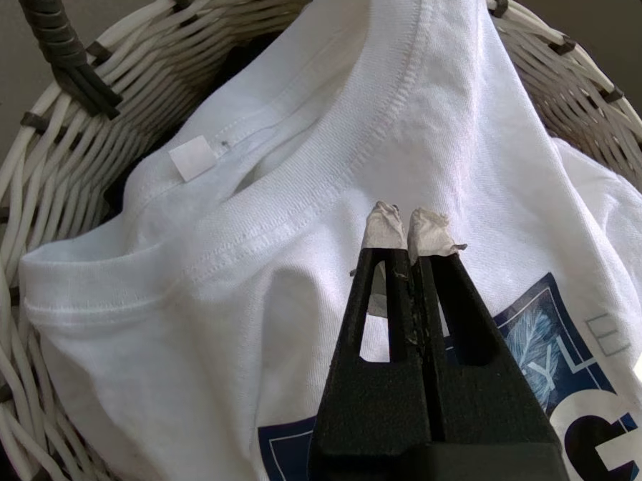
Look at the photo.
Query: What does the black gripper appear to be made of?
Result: The black gripper appears to be made of plastic.
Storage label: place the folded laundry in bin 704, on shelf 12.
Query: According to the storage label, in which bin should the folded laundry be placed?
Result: Bin 704
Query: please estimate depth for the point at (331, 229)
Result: 0.173 m
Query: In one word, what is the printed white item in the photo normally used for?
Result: Wearing
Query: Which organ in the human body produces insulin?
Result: The pancreas
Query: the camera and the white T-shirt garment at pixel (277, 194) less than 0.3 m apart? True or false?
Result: True
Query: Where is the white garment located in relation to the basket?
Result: The white garment is in the basket.
